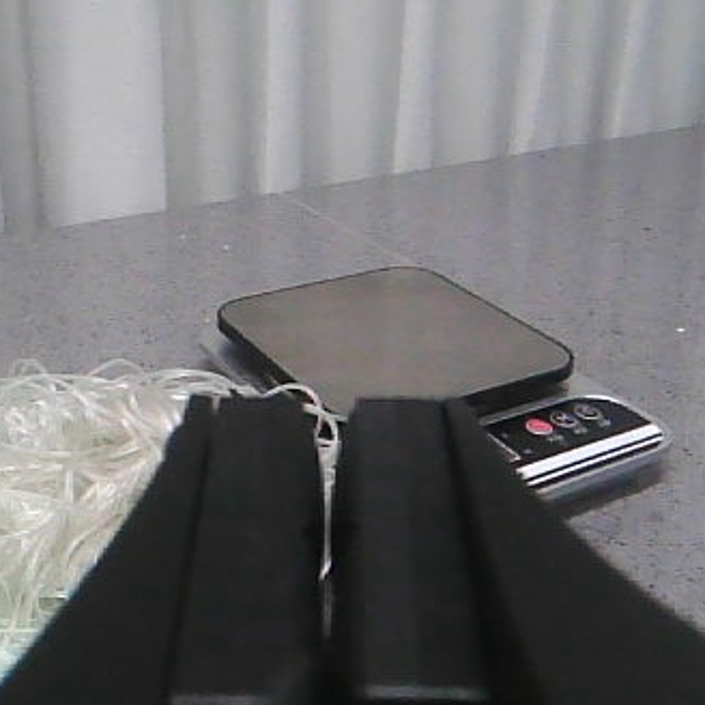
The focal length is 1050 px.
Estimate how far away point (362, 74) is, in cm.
89.2
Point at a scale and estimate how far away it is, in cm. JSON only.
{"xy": [562, 448], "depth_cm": 44.9}
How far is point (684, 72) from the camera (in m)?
1.105
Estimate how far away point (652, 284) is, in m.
0.685
